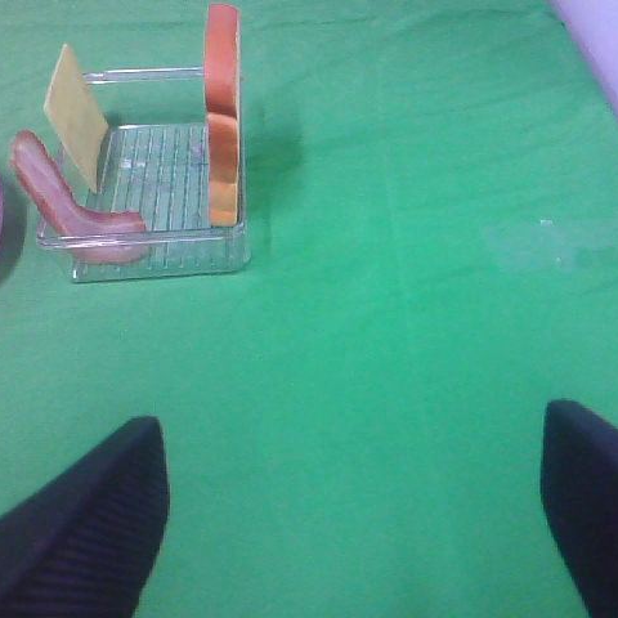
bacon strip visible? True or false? true
